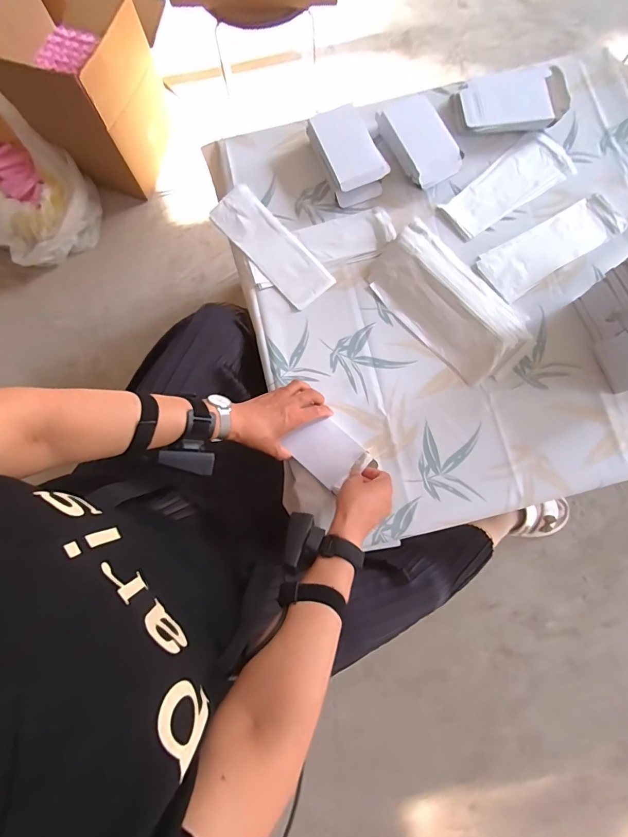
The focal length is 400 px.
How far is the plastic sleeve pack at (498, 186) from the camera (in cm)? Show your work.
Opposite edges: (447, 220), (562, 147)
Actual span ≈ 25.2 cm
Apparent span = √((562 − 447)² + (220 − 147)²) = 136 px
Distance = focal length × actual span / apparent span = 400 × 25.2 / 136 = 74.1 cm
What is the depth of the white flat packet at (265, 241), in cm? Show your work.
Opposite edges: (223, 198), (318, 297)
Actual span ≈ 24.5 cm
Apparent span = √((318 − 223)² + (297 − 198)²) = 137 px
Distance = focal length × actual span / apparent span = 400 × 24.5 / 137 = 71.5 cm
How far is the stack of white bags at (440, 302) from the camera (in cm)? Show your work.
Opposite edges: (388, 244), (513, 364)
Actual span ≈ 29.2 cm
Apparent span = √((513 − 388)² + (364 − 244)²) = 173 px
Distance = focal length × actual span / apparent span = 400 × 29.2 / 173 = 67.5 cm
